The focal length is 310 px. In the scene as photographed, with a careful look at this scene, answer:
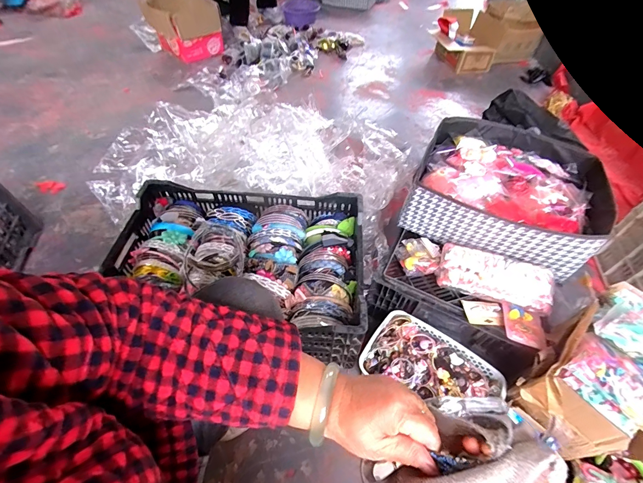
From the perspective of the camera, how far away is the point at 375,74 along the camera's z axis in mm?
1868

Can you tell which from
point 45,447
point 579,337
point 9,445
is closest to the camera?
point 9,445

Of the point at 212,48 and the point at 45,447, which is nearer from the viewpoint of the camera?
the point at 45,447

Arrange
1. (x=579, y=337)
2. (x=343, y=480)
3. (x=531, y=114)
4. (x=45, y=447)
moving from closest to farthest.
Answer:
(x=45, y=447) < (x=579, y=337) < (x=343, y=480) < (x=531, y=114)

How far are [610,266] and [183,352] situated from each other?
4.086ft

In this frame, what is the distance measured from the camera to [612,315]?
0.56m

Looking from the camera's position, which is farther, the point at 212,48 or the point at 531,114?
the point at 212,48

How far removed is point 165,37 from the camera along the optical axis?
1.95m

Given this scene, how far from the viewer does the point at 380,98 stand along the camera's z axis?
168.5 centimetres

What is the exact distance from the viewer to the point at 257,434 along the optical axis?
2.315 ft

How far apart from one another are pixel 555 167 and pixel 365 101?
108.2 centimetres

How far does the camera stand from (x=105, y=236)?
3.575 ft

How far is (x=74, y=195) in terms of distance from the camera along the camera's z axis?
47.27 inches

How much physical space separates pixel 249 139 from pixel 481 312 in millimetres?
867

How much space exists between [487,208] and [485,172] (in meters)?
0.09

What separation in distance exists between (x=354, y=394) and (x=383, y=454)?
0.05 metres

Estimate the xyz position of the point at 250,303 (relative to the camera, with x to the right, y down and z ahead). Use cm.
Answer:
(-8.8, 7.7, 39.0)

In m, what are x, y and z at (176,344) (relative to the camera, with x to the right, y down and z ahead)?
(-0.130, 0.093, 0.282)

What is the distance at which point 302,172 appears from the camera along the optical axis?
3.334ft

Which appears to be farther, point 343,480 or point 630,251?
point 630,251

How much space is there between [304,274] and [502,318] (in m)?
0.46

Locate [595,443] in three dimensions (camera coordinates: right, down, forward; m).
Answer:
(0.472, 0.348, 0.541)

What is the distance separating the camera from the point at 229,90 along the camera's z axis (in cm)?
155.6
